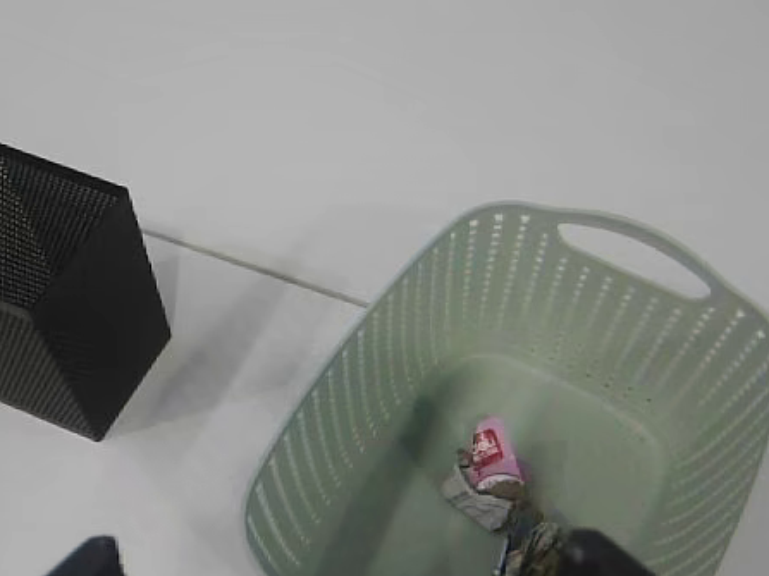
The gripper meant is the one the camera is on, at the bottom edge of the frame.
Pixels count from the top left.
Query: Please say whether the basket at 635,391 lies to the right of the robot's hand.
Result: Yes
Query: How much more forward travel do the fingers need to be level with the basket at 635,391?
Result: 266 millimetres
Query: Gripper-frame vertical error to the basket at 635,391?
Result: 101 millimetres down
